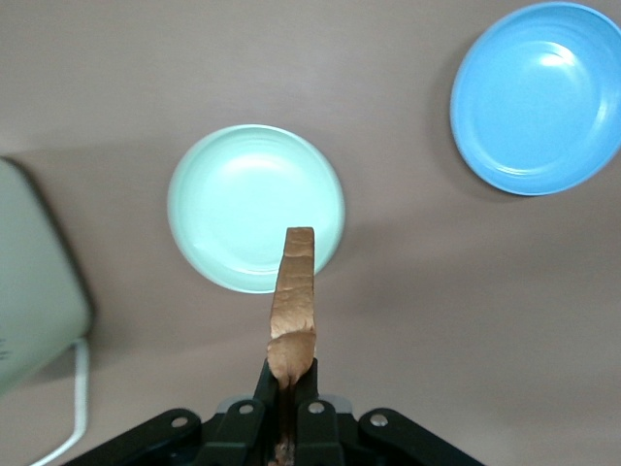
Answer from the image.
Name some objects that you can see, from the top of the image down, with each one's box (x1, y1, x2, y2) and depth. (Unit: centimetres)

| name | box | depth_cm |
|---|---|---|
| blue plate | [450, 2, 621, 195] | 41.5 |
| blue plate | [168, 125, 344, 293] | 45.1 |

